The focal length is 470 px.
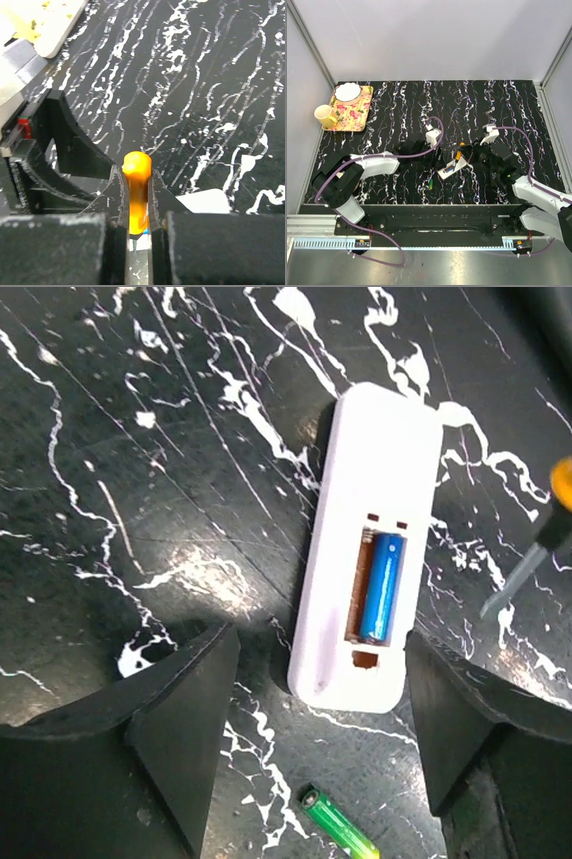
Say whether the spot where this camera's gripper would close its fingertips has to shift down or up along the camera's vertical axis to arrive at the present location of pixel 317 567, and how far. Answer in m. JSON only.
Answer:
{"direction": "up", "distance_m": 0.023}

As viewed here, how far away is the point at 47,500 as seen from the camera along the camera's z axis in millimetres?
165

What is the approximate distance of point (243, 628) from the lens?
0.185m

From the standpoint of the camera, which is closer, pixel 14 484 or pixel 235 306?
pixel 14 484

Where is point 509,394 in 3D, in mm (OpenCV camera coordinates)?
(115, -92, 230)

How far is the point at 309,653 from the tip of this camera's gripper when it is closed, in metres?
0.029

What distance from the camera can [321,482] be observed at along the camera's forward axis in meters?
0.189

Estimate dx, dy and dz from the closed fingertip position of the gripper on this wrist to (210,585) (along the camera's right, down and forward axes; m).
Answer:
(-0.039, -0.016, 0.033)

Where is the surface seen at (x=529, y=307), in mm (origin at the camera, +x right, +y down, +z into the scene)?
(127, -138, 231)

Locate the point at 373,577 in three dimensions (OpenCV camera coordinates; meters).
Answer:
(0.036, 0.002, 0.186)

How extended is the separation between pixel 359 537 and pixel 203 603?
2.58 inches

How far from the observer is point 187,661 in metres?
0.110

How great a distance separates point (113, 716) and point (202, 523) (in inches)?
4.38

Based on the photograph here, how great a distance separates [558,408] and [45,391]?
9.59 inches

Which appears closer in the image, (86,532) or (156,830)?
(156,830)

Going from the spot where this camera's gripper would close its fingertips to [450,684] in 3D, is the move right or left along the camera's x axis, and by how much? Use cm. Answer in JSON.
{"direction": "right", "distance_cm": 2.4}

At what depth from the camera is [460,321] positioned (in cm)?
22.1

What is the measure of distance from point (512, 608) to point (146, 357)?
20.1 cm

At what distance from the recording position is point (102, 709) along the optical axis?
0.082m

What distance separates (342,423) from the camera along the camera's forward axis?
0.185 meters

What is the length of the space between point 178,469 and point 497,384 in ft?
0.542

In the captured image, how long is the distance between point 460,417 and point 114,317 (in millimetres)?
155

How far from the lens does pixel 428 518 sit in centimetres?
19.5

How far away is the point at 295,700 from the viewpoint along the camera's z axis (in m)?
0.192

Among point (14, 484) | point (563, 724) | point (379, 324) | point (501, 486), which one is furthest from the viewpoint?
point (501, 486)

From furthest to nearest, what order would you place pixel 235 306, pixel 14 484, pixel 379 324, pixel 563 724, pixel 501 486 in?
pixel 501 486 → pixel 379 324 → pixel 235 306 → pixel 14 484 → pixel 563 724

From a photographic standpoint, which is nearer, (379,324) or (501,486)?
(379,324)
